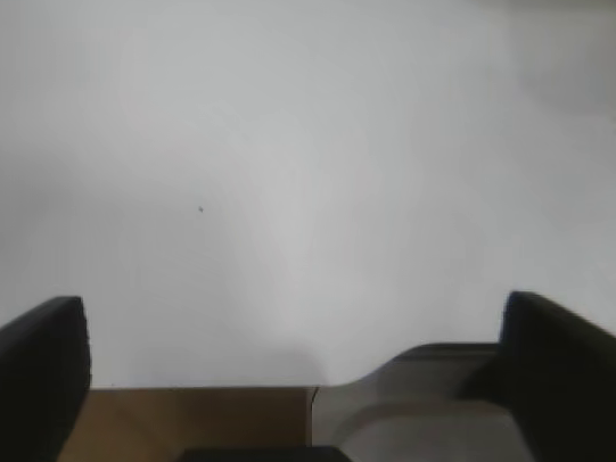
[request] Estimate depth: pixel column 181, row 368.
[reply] I'd say 30.7 centimetres.
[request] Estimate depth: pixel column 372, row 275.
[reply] I'd say 30.6 centimetres.
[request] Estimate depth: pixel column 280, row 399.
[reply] I'd say 31.7 centimetres.
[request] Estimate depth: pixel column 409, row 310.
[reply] I'd say 30.9 centimetres.
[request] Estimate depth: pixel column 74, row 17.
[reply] I'd say 29.6 centimetres.
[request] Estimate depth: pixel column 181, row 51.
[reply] I'd say 29.9 centimetres.
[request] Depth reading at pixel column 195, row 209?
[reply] Maybe 30.0 centimetres.
